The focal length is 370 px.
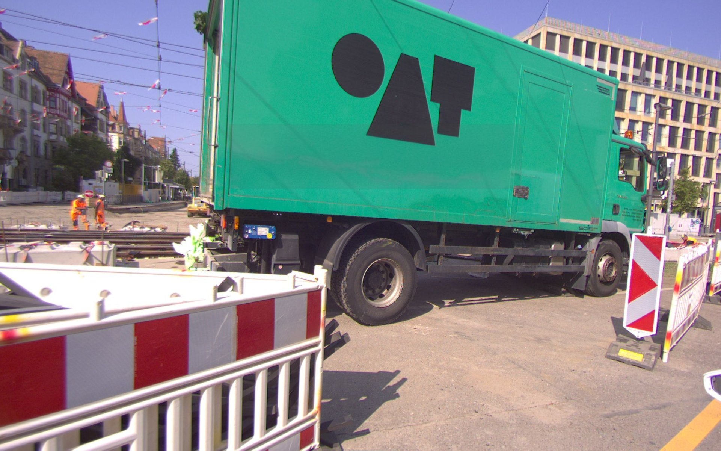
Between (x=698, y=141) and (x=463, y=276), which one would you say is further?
(x=698, y=141)

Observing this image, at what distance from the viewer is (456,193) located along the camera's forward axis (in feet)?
16.0

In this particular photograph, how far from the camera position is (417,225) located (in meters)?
5.54

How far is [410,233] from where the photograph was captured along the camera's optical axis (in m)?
5.01

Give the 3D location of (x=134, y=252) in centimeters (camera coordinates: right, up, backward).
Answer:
(-481, -50, -777)

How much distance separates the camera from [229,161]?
11.7ft

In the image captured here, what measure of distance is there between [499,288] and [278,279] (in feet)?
12.0

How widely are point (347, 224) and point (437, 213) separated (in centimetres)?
150

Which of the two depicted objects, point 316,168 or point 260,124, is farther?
point 316,168

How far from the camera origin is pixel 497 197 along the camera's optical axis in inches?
207

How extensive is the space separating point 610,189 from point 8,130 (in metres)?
63.0

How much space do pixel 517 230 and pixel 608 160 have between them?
247 centimetres

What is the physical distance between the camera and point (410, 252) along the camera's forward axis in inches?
185

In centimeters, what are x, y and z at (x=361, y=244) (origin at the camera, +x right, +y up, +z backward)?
(-2, -18, -434)

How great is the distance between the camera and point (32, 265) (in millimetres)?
6135

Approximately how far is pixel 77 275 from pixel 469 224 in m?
6.15

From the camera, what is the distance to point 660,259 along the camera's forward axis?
4.09 m

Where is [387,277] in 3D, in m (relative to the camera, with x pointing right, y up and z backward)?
(0.32, -0.61, -4.82)

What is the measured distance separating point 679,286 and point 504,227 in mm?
2255

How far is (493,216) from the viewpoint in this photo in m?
5.21

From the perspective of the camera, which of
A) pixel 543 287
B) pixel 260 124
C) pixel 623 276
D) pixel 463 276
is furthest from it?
pixel 463 276

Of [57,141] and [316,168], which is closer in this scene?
[316,168]

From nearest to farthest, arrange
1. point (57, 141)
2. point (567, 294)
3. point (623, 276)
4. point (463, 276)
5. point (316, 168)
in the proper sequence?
point (316, 168) < point (623, 276) < point (567, 294) < point (463, 276) < point (57, 141)
